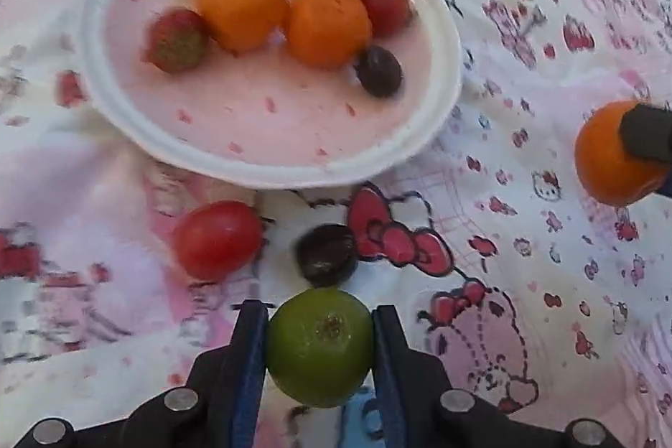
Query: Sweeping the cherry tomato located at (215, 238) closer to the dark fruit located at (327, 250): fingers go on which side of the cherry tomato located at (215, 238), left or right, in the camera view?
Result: left
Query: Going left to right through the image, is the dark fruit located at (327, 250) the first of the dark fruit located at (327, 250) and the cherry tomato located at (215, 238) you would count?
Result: no
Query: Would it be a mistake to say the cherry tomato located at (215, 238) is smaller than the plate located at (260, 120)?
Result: no
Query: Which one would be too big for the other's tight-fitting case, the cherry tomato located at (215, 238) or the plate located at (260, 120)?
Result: the plate
